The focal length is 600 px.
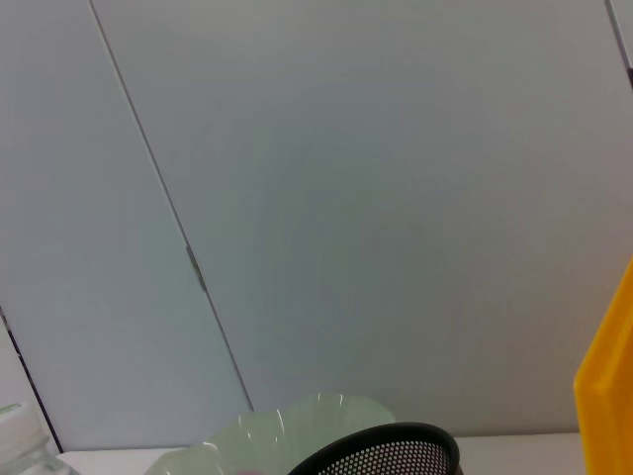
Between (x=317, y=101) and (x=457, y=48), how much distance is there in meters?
0.112

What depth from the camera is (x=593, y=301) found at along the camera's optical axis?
0.398m

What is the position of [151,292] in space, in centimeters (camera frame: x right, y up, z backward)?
(-17.9, -5.6, -62.7)

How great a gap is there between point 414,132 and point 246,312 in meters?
0.242

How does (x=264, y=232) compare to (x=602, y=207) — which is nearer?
(x=602, y=207)

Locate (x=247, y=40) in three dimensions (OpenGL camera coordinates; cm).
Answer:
(-5.9, 15.5, -46.9)

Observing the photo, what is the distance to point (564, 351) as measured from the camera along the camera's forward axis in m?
0.419

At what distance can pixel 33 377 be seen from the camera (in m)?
0.825

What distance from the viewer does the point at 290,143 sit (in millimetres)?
477

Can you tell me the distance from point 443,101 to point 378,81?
50 millimetres

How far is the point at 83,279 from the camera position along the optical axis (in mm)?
688

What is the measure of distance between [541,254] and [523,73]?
119 millimetres

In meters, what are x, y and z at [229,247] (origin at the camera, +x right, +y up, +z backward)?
(-0.085, -0.008, -0.547)

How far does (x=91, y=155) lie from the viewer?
0.613 m

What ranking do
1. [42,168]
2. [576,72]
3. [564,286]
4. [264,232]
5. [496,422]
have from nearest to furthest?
[576,72], [564,286], [496,422], [264,232], [42,168]

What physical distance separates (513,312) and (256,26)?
28.6 cm

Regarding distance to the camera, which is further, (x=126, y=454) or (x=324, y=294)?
(x=126, y=454)

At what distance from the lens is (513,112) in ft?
1.262

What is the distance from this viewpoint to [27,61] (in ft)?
2.049

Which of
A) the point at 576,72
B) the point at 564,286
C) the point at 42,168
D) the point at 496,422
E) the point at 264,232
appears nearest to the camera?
the point at 576,72

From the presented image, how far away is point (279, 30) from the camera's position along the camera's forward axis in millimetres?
451

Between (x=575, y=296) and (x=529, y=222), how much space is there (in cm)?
5.8
